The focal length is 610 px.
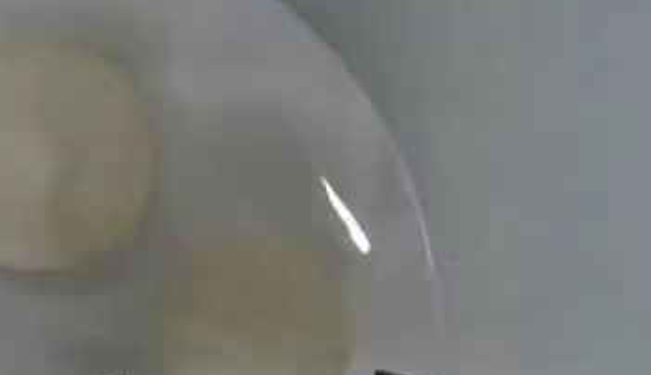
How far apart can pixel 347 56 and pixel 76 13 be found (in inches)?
4.57

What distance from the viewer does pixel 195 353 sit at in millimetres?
229

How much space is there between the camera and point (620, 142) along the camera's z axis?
0.34 metres

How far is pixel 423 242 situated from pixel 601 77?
0.487ft

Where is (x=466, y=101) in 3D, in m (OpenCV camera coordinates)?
(0.063, -0.039, 0.302)

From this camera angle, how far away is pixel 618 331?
338mm

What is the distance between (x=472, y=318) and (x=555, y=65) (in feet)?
0.43

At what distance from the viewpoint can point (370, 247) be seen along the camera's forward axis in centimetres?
25.6

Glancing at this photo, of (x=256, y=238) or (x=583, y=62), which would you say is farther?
(x=583, y=62)

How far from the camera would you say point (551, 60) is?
326 mm

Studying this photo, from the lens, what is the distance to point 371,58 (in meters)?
0.28

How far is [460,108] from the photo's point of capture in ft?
0.98

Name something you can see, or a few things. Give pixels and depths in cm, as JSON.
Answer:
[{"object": "baozi", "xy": [251, 322], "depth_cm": 24.0}]

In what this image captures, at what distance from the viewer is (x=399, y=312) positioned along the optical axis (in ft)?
0.85

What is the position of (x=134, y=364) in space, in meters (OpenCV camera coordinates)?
(-0.072, 0.067, 0.218)

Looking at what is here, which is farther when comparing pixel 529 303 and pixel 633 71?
pixel 633 71

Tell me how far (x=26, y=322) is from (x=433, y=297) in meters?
0.16
